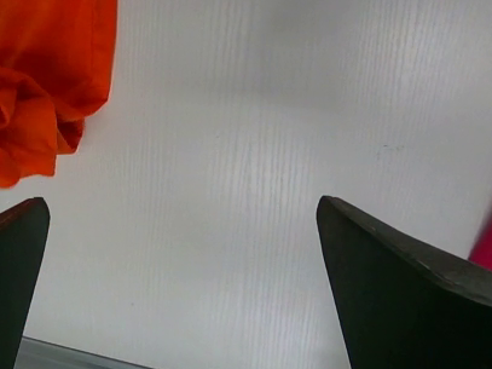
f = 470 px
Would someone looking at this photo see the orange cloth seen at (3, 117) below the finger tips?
no
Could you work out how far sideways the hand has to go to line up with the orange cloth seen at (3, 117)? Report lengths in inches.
left by 4.7 inches
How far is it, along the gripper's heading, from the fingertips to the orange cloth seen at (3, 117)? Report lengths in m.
0.132 metres
